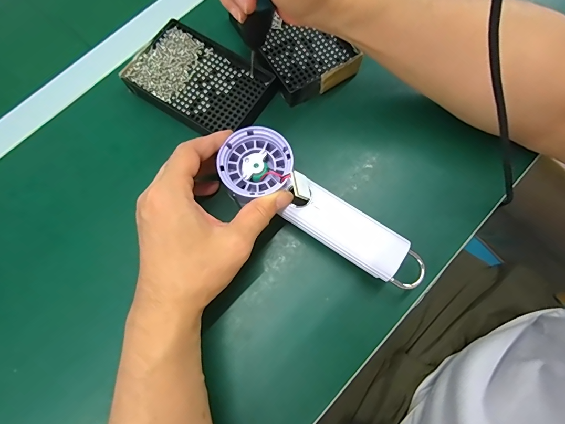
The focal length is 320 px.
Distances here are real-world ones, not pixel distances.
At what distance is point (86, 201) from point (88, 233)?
3.3cm

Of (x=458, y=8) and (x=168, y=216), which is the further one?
(x=458, y=8)

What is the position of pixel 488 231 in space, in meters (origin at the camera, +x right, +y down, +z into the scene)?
(0.658, 0.063, 1.032)

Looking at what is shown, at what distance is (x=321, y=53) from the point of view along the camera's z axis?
0.346 meters

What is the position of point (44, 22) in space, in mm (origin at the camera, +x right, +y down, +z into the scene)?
(-365, -291, 496)

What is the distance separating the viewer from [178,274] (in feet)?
0.707

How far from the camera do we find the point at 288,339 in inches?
11.40

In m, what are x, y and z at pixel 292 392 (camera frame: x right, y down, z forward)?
(0.009, 0.154, 0.276)

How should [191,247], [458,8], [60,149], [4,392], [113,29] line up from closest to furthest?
[191,247]
[458,8]
[4,392]
[60,149]
[113,29]

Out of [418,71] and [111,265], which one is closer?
[418,71]

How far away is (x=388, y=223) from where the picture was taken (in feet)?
1.037

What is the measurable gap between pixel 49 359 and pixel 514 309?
0.508 m

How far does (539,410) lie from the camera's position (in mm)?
269

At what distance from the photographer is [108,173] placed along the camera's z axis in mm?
333

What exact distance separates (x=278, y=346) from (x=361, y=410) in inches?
8.00

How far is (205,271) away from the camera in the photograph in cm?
21.8

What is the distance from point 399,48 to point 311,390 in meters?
0.292

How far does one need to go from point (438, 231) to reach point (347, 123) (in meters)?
0.143

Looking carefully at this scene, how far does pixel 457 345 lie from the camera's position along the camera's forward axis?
1.315ft

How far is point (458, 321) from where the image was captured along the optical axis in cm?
40.7

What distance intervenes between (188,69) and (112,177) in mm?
138

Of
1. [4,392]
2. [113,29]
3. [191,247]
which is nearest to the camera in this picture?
[191,247]

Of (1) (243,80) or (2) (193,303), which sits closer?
(2) (193,303)
